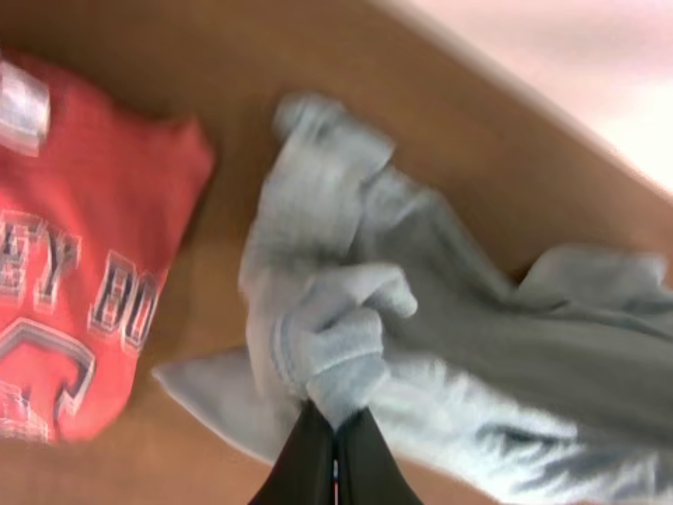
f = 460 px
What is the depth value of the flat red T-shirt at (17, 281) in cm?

25.4 centimeters

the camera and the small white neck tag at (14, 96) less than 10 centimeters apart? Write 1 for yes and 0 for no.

0

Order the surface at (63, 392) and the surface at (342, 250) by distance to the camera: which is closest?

the surface at (63, 392)

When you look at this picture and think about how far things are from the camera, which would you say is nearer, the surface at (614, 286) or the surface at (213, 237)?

the surface at (213, 237)

